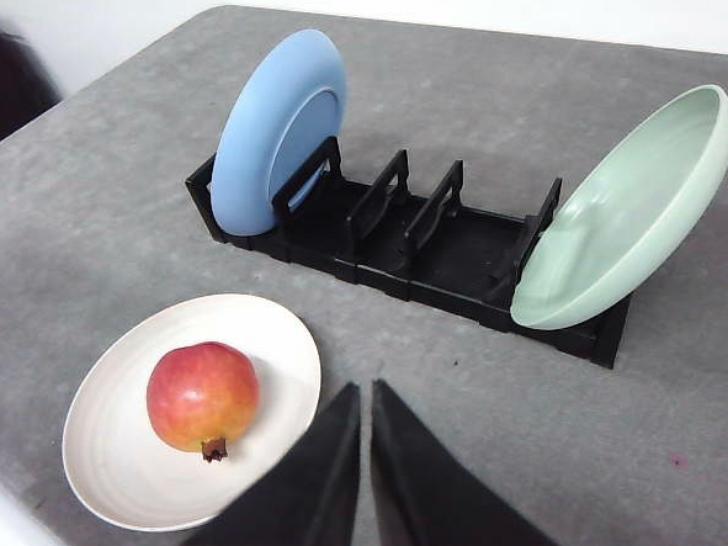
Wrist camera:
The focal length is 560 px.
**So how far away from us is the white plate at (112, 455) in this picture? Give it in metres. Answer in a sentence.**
From the lens, the white plate at (112, 455) is about 0.423 m away.

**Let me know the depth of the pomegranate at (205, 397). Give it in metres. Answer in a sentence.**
In this image, the depth of the pomegranate at (205, 397) is roughly 0.383 m.

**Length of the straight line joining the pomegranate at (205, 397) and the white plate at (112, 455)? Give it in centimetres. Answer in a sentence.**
As the crow flies, the pomegranate at (205, 397) to the white plate at (112, 455) is 10.4 cm.

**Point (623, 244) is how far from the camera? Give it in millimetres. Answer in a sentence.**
Point (623, 244) appears at a camera distance of 402 mm.

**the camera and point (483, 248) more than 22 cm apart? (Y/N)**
Y

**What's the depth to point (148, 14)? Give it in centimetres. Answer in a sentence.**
Point (148, 14) has a depth from the camera of 118.5 cm.

